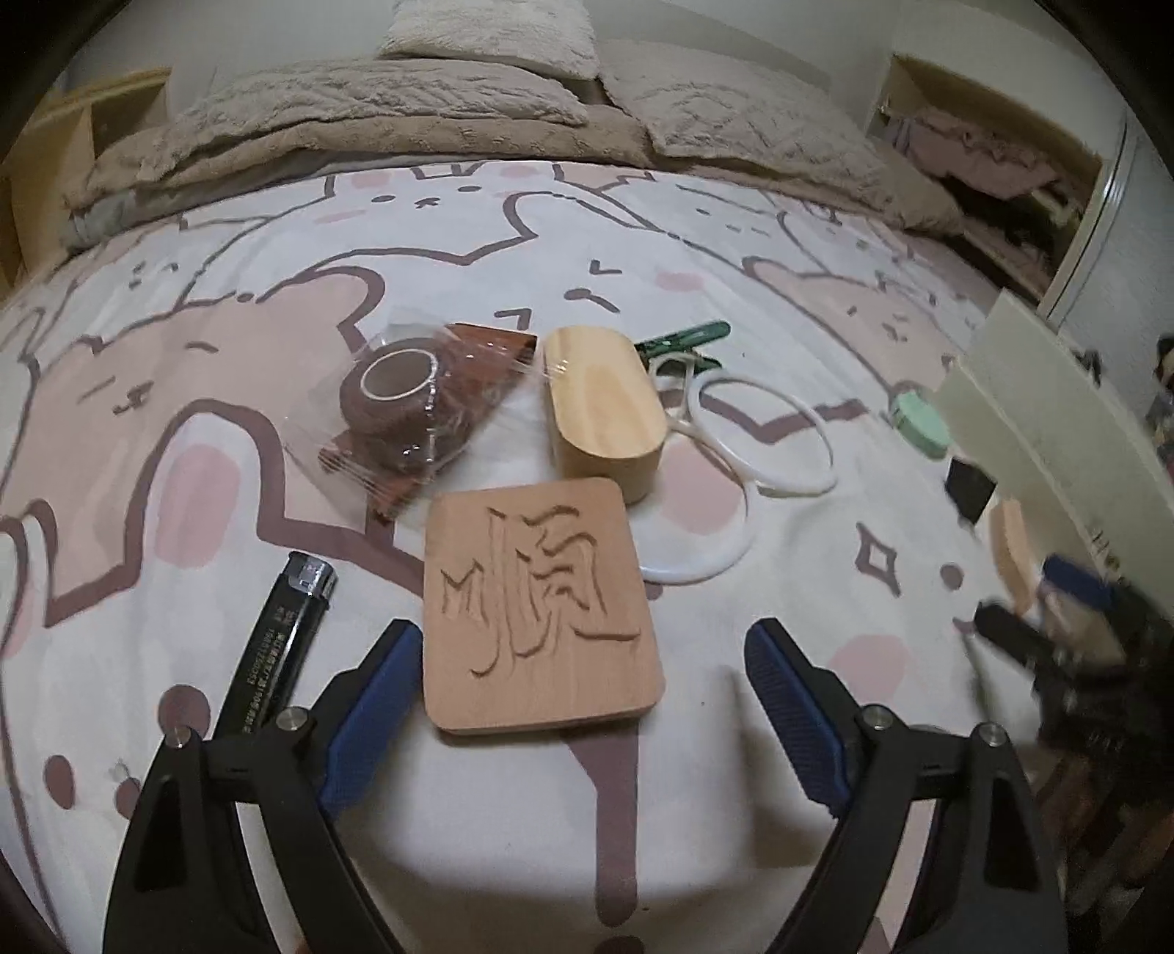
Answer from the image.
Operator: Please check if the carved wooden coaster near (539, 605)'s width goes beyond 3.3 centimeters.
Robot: Yes.
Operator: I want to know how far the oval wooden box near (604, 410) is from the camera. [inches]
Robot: It's about 6.1 inches away.
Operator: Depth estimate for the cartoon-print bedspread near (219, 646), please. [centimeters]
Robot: 10.3 centimeters.
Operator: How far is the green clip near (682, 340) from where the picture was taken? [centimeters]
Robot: The camera is 20.3 centimeters from the green clip near (682, 340).
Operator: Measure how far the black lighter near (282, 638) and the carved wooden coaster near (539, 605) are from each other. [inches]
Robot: That's roughly 3.1 inches.
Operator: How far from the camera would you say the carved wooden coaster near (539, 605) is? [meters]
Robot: Looks like 0.119 meters.
